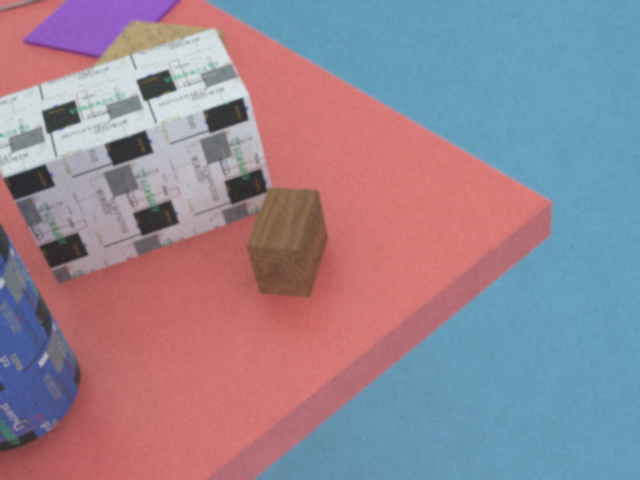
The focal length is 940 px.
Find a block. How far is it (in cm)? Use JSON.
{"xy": [288, 242], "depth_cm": 45.9}
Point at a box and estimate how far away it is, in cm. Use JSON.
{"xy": [133, 154], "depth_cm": 47.3}
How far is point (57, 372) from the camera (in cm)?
43.3
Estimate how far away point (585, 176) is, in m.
1.39
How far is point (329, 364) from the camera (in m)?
0.45
